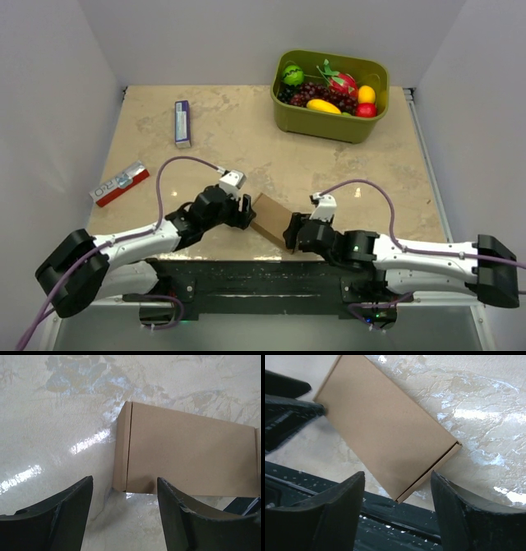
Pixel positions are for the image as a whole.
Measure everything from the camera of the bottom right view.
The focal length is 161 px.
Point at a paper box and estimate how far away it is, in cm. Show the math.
Pixel: (388, 424)
Endpoints: (352, 449), (406, 394)
Span in pixels = sqrt((406 - 352)^2 + (449 - 394)^2) = 77 px
True span: about 9.2 cm
Depth = focal length * true span / span in pixels = 161 * 9.2 / 77 = 19.2 cm
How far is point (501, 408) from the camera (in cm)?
17.6
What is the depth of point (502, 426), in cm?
17.6
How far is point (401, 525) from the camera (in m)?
0.23
